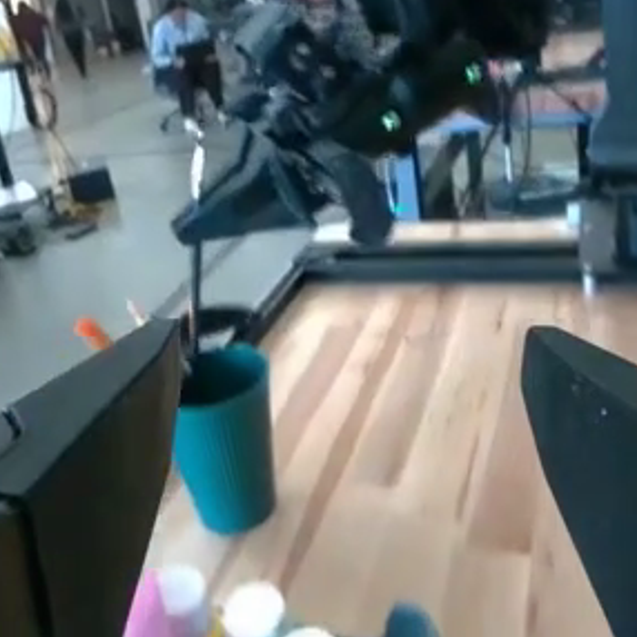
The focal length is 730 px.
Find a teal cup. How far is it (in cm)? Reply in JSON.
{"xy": [226, 433], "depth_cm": 44.5}
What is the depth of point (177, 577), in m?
0.319
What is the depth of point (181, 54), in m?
4.965
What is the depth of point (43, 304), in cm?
321.8
